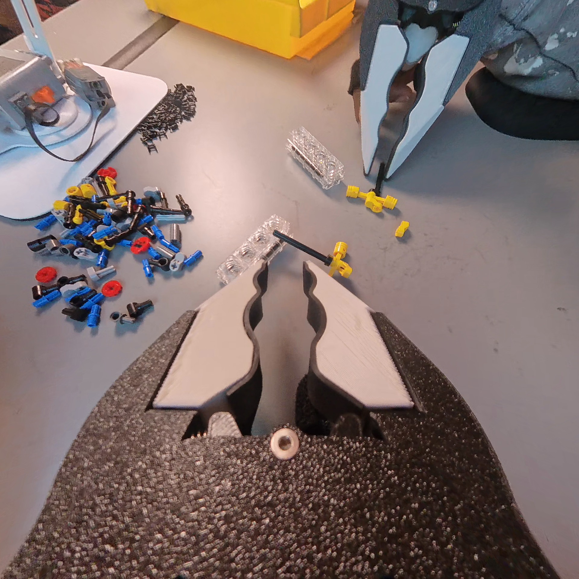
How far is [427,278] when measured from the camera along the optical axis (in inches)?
7.53

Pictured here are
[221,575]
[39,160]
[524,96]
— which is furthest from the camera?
[524,96]

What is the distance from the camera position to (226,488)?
0.045m

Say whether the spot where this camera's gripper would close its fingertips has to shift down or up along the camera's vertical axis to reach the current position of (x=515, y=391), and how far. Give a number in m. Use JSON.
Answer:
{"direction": "down", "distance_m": 0.080}

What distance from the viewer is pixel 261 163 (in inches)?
9.52

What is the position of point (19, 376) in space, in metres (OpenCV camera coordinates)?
(-0.169, 0.055, 0.152)

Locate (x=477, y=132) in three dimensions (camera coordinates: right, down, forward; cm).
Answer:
(21.0, -17.6, 27.2)

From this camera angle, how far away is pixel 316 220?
21.3 centimetres

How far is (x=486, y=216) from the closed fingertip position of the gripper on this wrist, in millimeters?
198

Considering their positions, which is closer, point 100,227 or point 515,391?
point 515,391

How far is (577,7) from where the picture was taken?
22.0 cm

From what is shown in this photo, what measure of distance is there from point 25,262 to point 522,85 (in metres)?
0.528

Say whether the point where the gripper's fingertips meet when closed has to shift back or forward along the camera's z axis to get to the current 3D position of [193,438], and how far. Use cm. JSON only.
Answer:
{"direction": "back", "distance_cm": 9.4}

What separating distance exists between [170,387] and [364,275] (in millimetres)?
159

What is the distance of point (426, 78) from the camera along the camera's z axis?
0.192 m

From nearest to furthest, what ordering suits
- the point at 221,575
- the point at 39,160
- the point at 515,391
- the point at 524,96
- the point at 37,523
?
the point at 221,575 → the point at 37,523 → the point at 515,391 → the point at 39,160 → the point at 524,96

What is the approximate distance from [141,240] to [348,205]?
0.178 meters

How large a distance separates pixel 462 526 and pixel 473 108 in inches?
15.97

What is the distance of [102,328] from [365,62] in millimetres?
286

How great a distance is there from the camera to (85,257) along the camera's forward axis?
0.604 ft

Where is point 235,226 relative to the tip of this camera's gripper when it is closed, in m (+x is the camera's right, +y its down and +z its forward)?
(-0.046, -0.039, 0.055)

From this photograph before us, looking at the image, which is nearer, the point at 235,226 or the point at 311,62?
the point at 235,226

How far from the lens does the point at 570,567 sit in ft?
0.398

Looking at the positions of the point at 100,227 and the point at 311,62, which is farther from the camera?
the point at 311,62

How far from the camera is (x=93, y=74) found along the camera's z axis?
0.250m

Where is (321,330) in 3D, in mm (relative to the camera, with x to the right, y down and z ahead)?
(13, 16, 96)

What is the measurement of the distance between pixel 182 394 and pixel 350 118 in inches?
12.72
